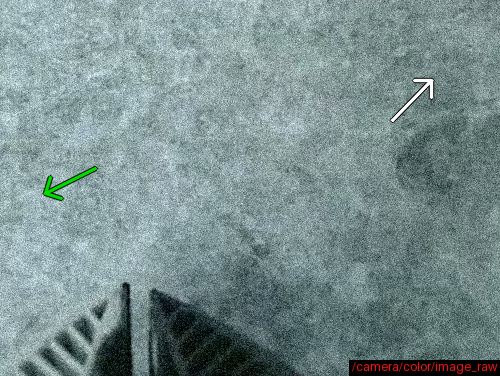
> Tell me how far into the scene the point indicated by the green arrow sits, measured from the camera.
The camera is 7.2 inches from the point indicated by the green arrow.
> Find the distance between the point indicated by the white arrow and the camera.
Roughly 7.5 inches from the viewpoint.
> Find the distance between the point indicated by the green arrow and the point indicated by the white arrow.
Close to 3.9 inches.
